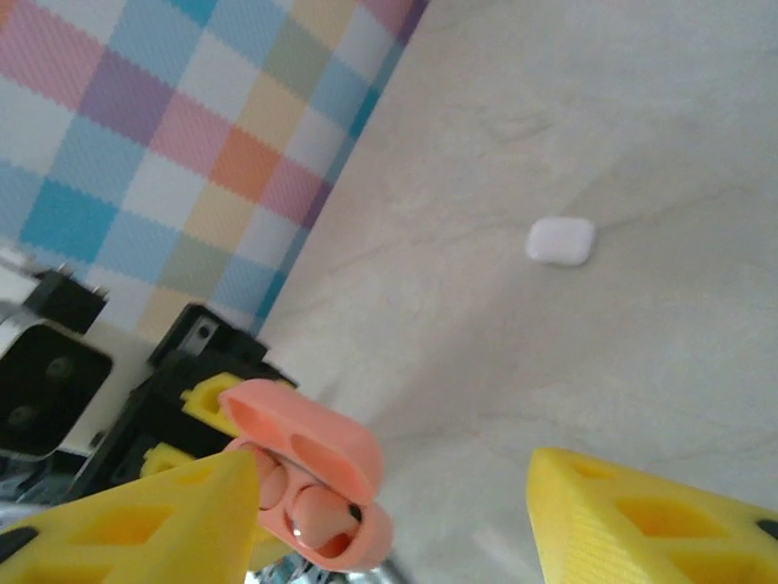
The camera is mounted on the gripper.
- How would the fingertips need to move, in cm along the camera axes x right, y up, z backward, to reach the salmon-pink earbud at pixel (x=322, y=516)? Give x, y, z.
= (-1.7, -2.3, -3.2)
